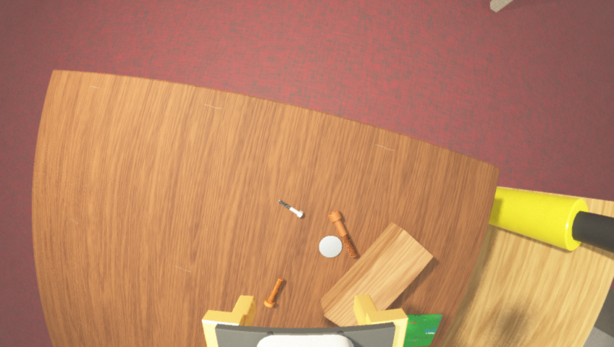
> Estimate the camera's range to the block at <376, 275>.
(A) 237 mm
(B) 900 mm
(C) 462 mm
(A)
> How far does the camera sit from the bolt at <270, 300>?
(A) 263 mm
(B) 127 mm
(A)
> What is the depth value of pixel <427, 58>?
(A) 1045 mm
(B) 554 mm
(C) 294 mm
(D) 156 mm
(A)
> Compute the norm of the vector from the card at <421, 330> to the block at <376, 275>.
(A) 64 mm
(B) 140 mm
(B)
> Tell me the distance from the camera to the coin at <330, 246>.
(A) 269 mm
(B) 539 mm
(A)
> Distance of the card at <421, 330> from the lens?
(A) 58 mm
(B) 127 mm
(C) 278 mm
(C)
